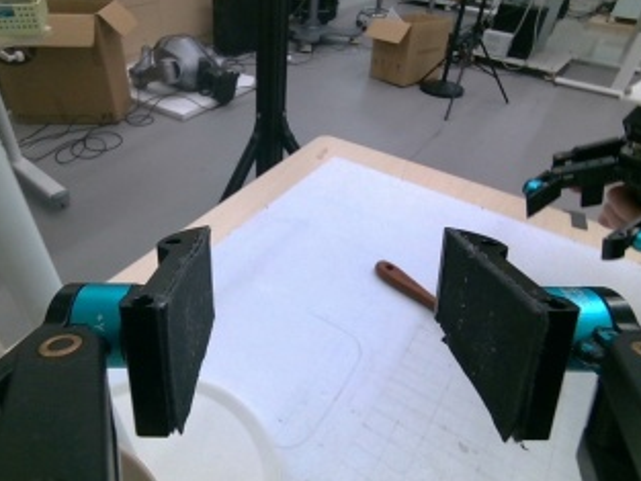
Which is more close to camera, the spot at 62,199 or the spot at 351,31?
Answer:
The spot at 62,199
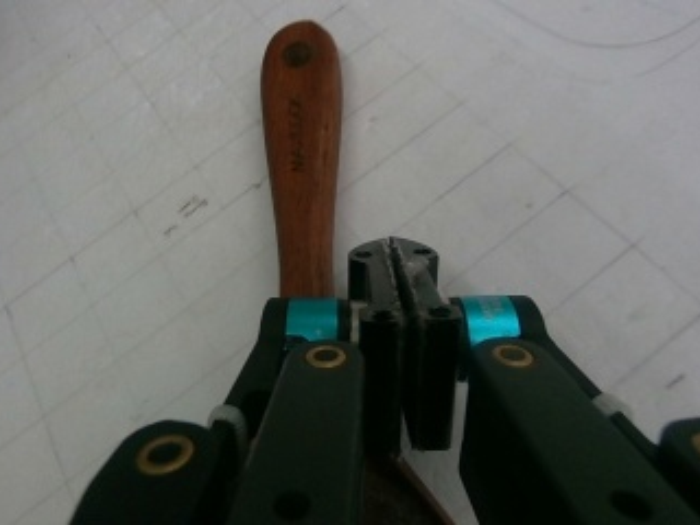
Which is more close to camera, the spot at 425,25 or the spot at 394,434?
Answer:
The spot at 394,434
